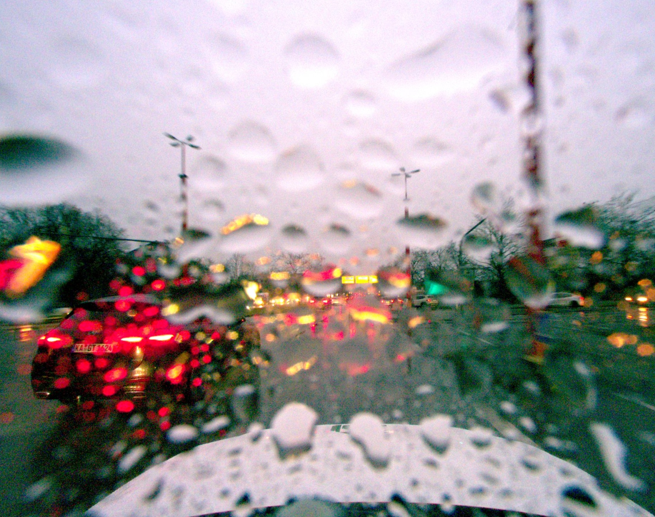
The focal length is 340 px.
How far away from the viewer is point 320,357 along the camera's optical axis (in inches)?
338

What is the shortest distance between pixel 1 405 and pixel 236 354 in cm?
345

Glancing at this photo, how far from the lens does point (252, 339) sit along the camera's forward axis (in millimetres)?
7440

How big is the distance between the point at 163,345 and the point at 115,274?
198ft

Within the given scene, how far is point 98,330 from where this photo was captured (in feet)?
12.5

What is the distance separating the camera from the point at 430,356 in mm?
8019

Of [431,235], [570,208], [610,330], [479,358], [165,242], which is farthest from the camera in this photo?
[431,235]

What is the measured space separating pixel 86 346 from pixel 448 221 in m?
29.8

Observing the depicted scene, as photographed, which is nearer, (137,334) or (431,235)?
(137,334)

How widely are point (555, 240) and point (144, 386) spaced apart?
443 inches

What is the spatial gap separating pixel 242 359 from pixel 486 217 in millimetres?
15836

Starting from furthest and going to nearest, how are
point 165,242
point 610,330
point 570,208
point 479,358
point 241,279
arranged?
1. point 241,279
2. point 165,242
3. point 610,330
4. point 570,208
5. point 479,358

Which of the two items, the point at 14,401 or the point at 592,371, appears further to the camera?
the point at 592,371

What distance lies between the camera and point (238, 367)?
22.0 feet

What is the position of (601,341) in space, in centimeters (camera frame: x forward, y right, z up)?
(934, 818, -242)

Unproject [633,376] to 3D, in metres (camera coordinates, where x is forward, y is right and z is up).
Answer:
(5.64, 5.60, -2.11)

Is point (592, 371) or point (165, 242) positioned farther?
point (165, 242)

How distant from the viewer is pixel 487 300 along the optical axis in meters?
39.9

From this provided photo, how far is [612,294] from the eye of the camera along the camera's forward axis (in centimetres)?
3999

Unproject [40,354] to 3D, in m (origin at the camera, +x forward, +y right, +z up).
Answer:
(3.68, -2.93, -0.99)

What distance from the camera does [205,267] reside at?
2659cm

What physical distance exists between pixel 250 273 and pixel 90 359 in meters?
23.9

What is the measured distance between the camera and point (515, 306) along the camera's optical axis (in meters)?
6.18
